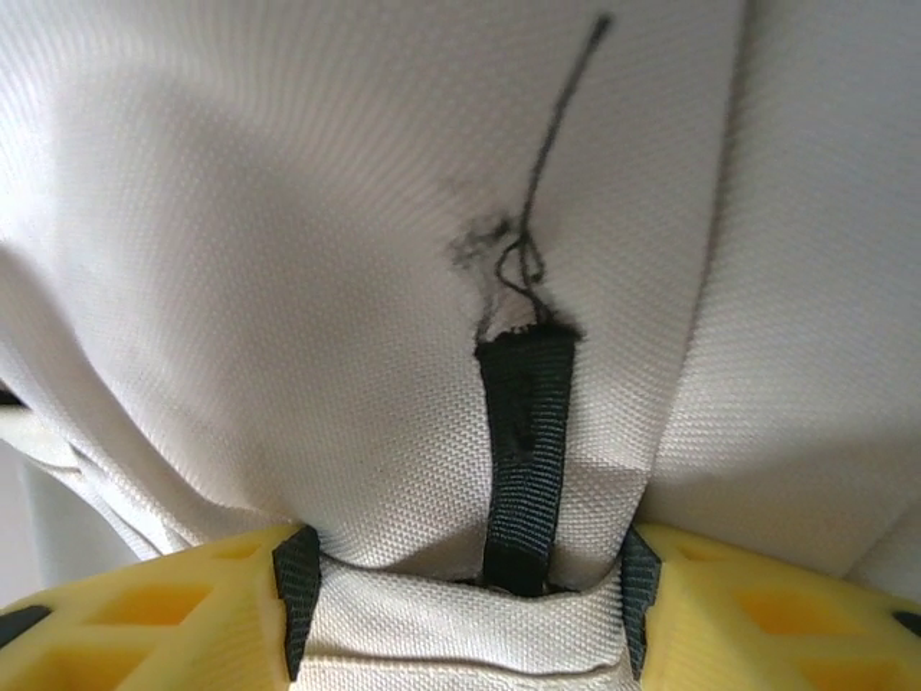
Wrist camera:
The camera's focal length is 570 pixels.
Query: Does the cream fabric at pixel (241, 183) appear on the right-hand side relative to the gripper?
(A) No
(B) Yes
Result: (A)
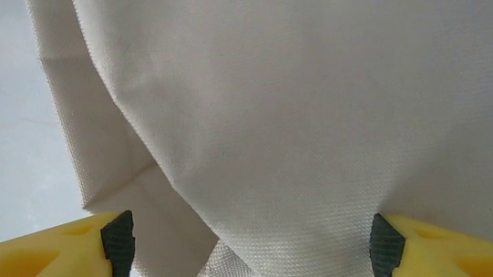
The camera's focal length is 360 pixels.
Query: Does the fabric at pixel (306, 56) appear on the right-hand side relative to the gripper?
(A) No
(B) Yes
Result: (B)
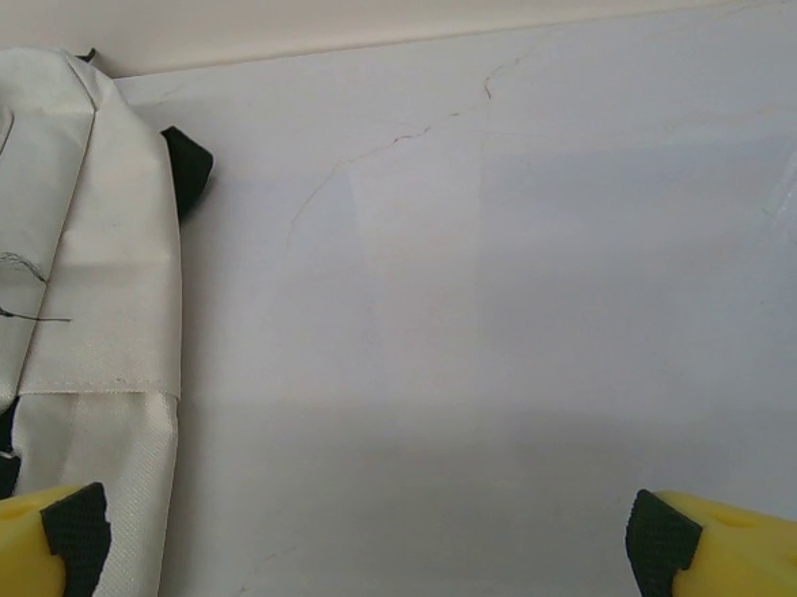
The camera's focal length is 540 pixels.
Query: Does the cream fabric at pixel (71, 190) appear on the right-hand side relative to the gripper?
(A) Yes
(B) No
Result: (B)
